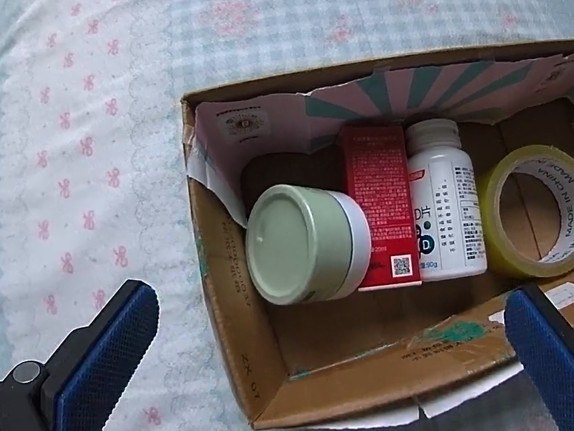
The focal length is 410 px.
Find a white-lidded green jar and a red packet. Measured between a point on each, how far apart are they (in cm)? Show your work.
White-lidded green jar: pixel (308, 238), depth ≈ 21.3 cm
Red packet: pixel (375, 156), depth ≈ 26.4 cm
Gap in the image plane ≈ 5.9 cm
Depth gap = 26.4 − 21.3 = 5.1 cm
Distance = √(gap in the image plane² + depth gap²) = √(5.9² + 5.1²) = 7.8 cm
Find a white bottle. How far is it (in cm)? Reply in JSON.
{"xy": [439, 168], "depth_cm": 26.0}
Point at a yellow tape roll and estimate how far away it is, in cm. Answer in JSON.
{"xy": [561, 174], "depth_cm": 28.2}
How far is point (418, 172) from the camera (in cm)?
26.6
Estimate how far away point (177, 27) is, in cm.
32.6
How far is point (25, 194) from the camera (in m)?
0.276
